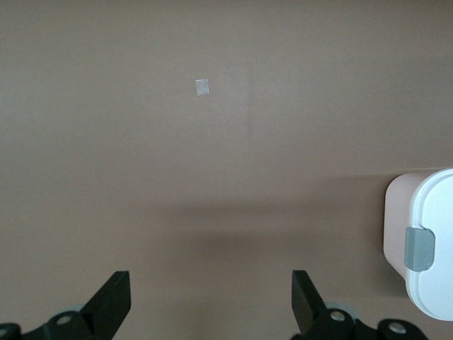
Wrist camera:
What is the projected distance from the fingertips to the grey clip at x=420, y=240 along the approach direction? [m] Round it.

~0.24 m

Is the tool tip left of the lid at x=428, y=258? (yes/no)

Yes

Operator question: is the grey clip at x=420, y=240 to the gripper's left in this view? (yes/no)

No

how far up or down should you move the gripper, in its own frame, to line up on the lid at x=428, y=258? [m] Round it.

0.09 m down

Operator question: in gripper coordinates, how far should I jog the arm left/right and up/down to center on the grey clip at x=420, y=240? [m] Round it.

0.30 m to the right; 0.06 m down

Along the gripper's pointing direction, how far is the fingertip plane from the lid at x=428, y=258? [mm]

~237 mm

